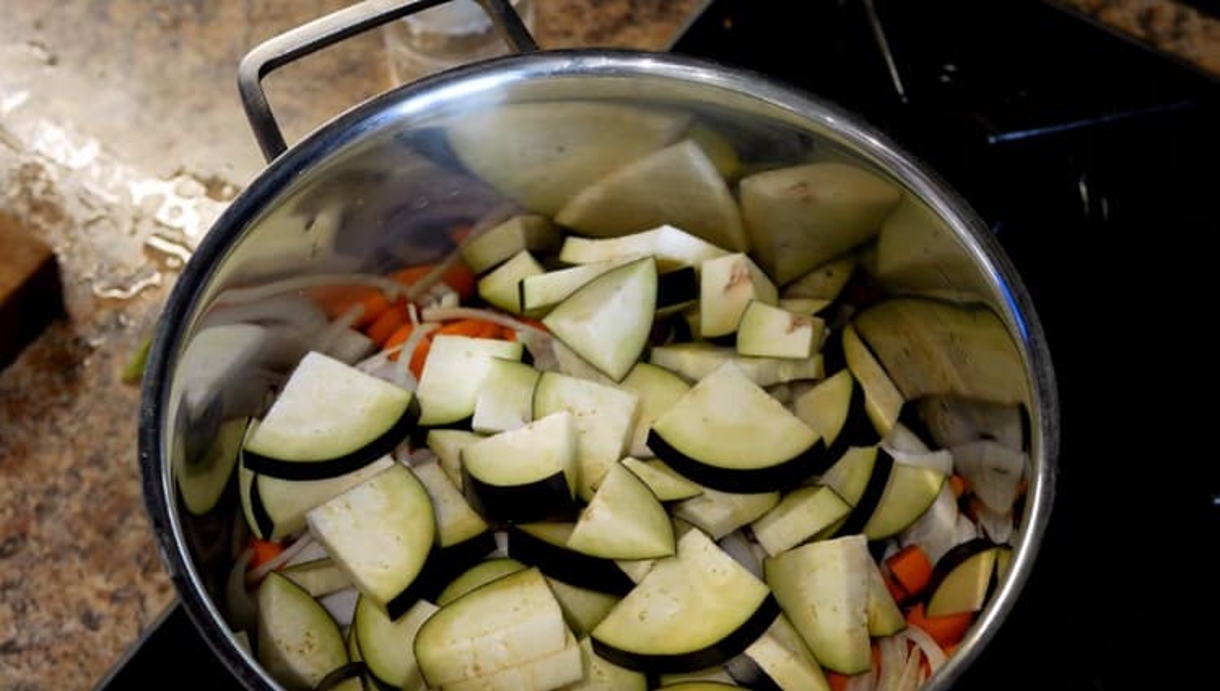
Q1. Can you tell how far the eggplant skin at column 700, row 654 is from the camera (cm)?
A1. 54.9 cm

